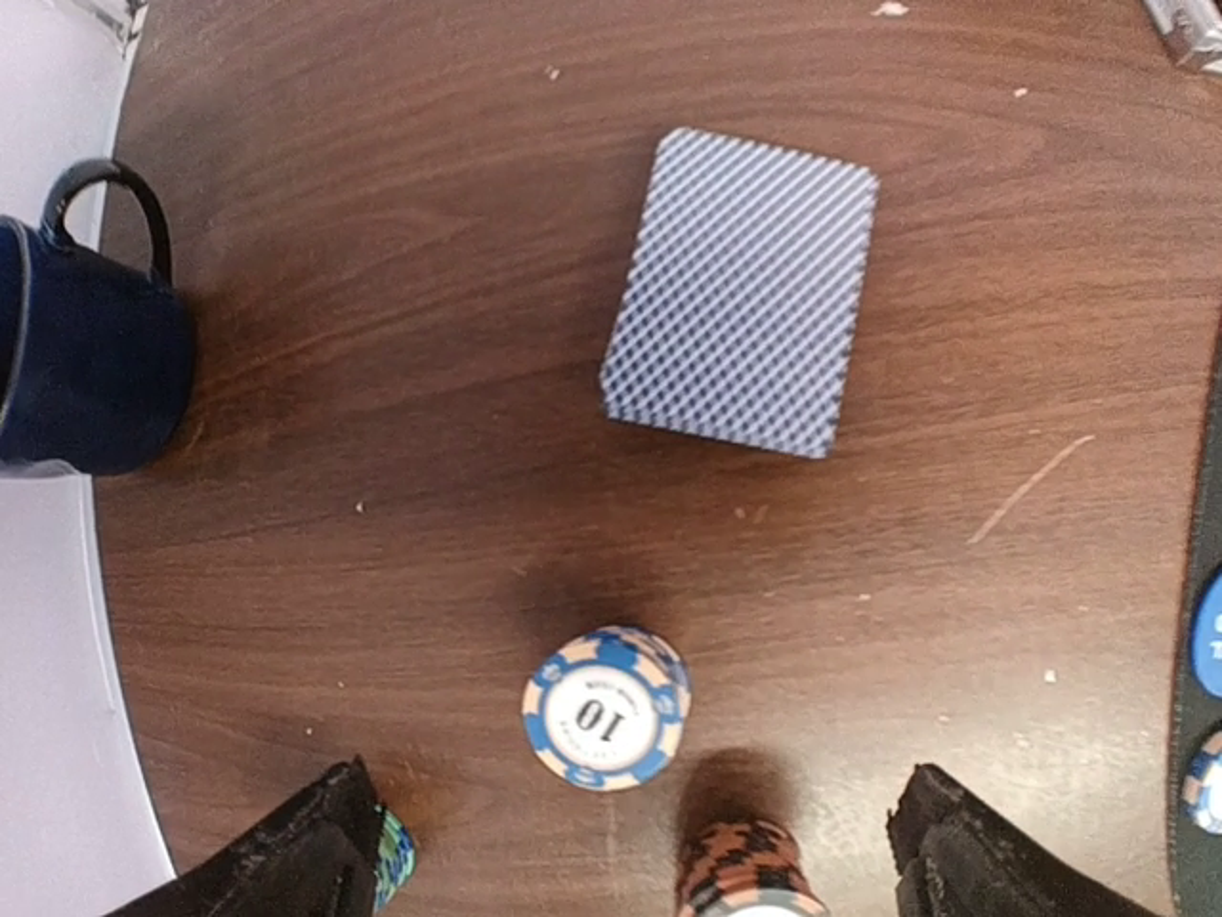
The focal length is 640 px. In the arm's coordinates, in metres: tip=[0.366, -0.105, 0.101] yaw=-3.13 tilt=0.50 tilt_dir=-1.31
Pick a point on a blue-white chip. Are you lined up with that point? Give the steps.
Blue-white chip: pixel (604, 705)
Where the gripper would land: (665, 708)
Gap right in the image ≈ -0.015 m
Gap up in the image ≈ 0.000 m
Image right, in the arm's axes = (cos(yaw), sin(yaw)) = (cos(-3.13), sin(-3.13)) = (-1.000, -0.012)
Image up, in the arm's axes = (-sin(yaw), cos(yaw)) = (0.012, -1.000)
Move = gap right × image right + gap up × image up = -0.015 × (-1.000, -0.012) + 0.000 × (0.012, -1.000) = (0.015, 0.000) m
New position = tip + move = (0.366, -0.105) + (0.015, 0.000) = (0.381, -0.105) m
Distance to move = √(0.015² + 0.000²) = 0.015 m
Lined up (within 0.02 m)? 0.015 < 0.02, so yes
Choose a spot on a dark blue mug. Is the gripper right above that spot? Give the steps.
Dark blue mug: pixel (96, 333)
Where the gripper would land: (665, 708)
Gap right in the image ≈ -0.182 m
Gap up in the image ≈ 0.104 m
Image right, in the arm's axes = (cos(yaw), sin(yaw)) = (cos(-3.13), sin(-3.13)) = (-1.000, -0.012)
Image up, in the arm's axes = (-sin(yaw), cos(yaw)) = (0.012, -1.000)
Move = gap right × image right + gap up × image up = -0.182 × (-1.000, -0.012) + 0.104 × (0.012, -1.000) = (0.183, -0.102) m
New position = tip + move = (0.366, -0.105) + (0.183, -0.102) = (0.549, -0.207) m
Distance to move = √(0.183² + (-0.102)²) = 0.210 m
Lined up (within 0.02 m)? 0.210 ≥ 0.02, so no
